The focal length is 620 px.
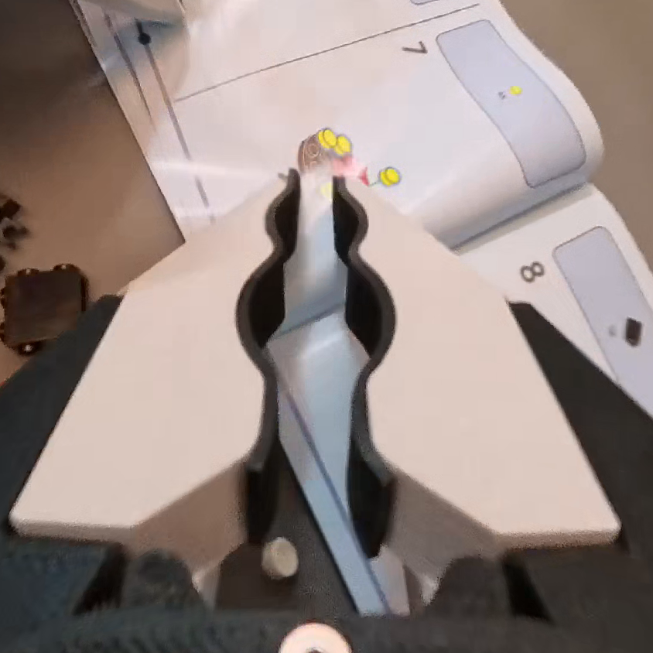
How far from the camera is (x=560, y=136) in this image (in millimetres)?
158

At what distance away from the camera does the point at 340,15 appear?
160 millimetres

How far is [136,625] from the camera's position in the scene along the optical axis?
57 millimetres

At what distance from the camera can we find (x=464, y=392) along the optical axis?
0.267ft

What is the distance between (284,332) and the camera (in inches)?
5.93

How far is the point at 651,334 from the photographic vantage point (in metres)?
0.163

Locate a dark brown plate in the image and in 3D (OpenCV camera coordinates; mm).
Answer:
(43,308), at (-63, -6, 139)

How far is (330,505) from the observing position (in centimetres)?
15.1
